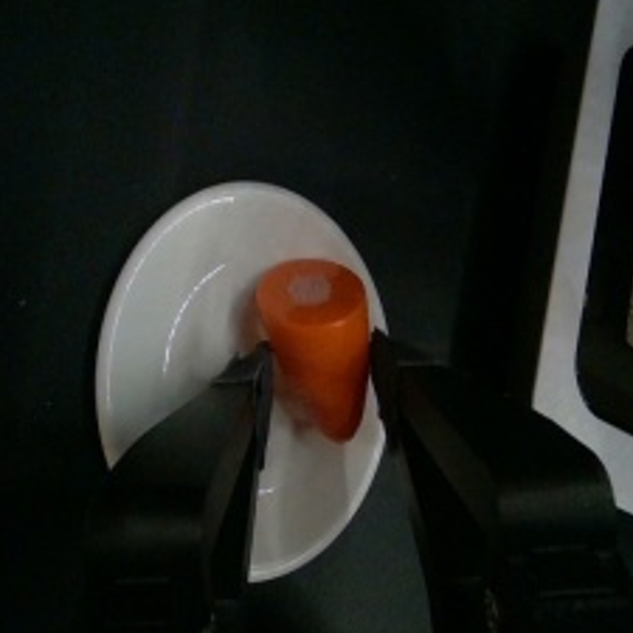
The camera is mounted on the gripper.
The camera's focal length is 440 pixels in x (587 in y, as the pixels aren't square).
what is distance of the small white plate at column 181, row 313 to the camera Roughly 14.1 cm.
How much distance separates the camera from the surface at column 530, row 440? Its depth is about 8.1 cm.
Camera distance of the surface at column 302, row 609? Depth: 15.0 cm.
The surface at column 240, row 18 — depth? 15.8 cm from the camera.
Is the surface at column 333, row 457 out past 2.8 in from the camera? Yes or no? yes
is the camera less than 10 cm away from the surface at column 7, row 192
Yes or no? no
